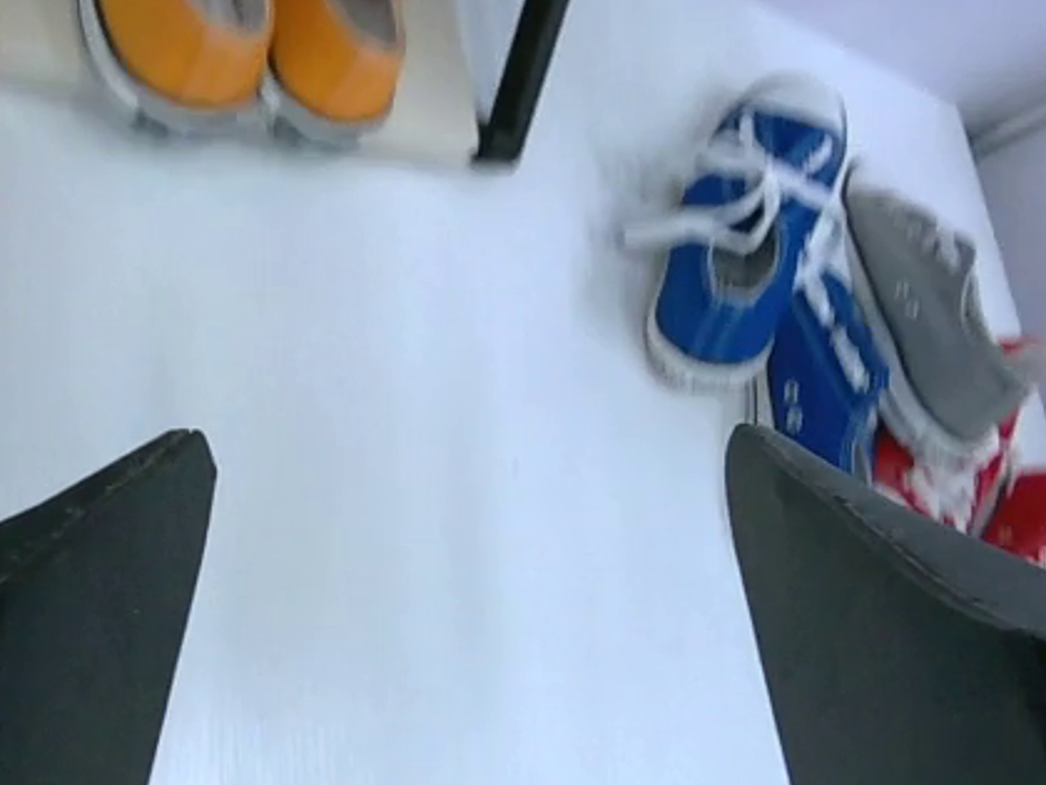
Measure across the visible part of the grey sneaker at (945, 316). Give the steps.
Actual size ≈ 16.1 cm
Endpoints: (923, 210), (975, 452)
Size in pixels = √((975 − 923)² + (452 − 210)²) = 248 px
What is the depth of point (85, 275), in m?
0.39
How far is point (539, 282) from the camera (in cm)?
52.6
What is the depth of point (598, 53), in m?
0.63
